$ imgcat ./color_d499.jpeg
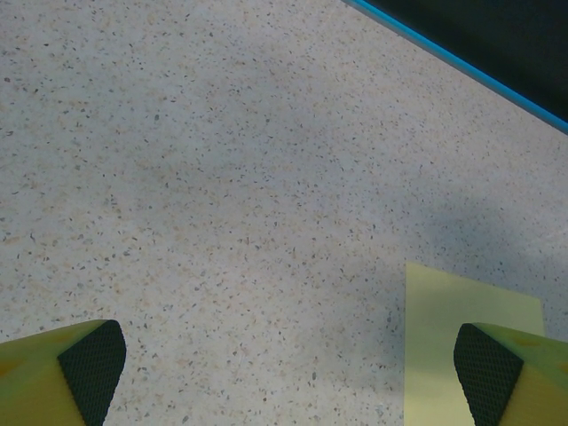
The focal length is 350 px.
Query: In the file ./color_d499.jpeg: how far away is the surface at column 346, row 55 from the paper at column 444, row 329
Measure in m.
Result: 0.302 m.
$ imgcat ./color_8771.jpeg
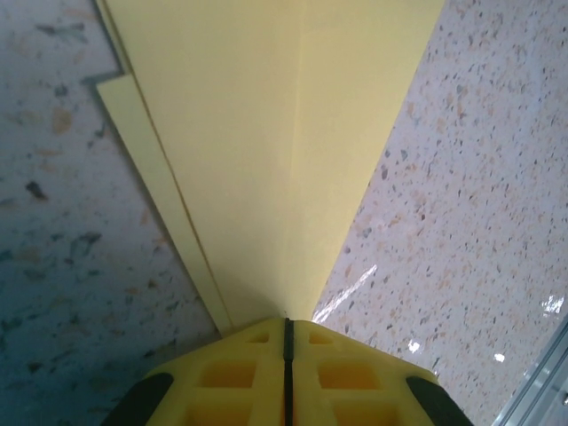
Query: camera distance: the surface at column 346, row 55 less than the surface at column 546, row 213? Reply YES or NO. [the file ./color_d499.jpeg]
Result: YES.
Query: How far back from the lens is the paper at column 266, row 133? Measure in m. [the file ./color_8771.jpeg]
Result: 0.079 m.
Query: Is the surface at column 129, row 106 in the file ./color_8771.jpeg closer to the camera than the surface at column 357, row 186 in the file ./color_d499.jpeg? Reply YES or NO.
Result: YES.
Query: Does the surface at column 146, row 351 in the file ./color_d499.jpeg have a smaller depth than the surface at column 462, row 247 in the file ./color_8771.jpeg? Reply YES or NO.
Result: NO.
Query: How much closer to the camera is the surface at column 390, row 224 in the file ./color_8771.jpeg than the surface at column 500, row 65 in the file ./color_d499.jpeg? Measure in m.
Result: 0.386 m.
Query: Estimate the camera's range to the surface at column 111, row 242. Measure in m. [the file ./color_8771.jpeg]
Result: 0.066 m.
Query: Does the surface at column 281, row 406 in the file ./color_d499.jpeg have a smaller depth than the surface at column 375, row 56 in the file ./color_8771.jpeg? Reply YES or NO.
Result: NO.
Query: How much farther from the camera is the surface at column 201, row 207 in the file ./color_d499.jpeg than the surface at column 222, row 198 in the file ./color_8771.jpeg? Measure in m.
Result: 0.188 m.
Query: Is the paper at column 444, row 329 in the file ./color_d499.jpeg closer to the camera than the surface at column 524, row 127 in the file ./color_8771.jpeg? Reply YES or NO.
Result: NO.
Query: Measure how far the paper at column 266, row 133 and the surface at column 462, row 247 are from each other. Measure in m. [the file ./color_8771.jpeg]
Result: 0.103 m.
